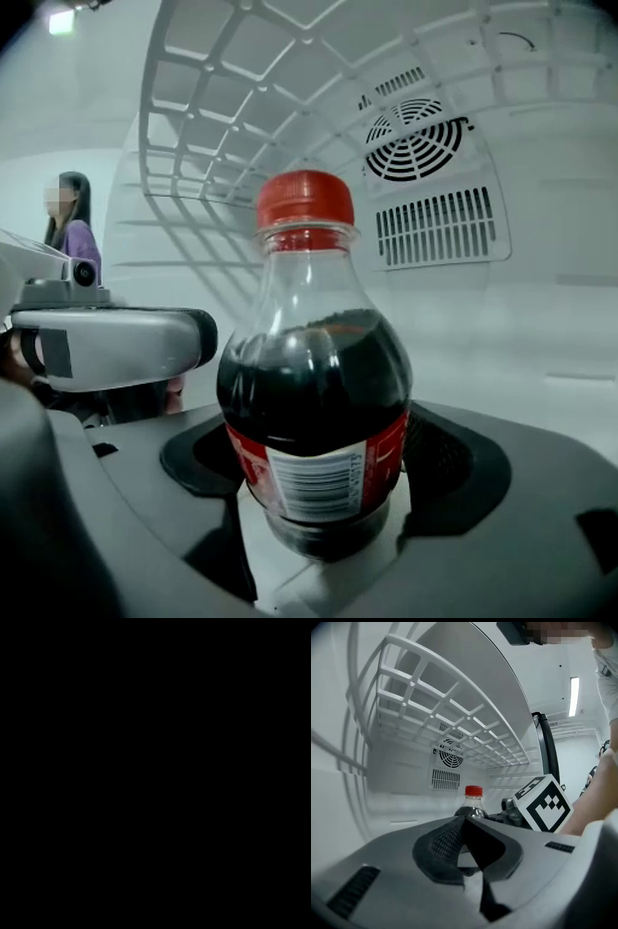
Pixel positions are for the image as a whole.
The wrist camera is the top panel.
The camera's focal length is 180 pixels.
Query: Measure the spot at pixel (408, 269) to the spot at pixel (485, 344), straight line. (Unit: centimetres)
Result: 7.8 centimetres.
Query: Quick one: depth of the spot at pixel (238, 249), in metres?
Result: 0.199 metres.
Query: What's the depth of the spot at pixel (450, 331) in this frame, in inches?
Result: 4.2 inches.
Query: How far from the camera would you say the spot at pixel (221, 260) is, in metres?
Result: 0.189 metres.
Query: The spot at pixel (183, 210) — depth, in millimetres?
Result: 160 millimetres.
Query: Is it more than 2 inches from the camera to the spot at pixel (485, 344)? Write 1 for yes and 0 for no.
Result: 1
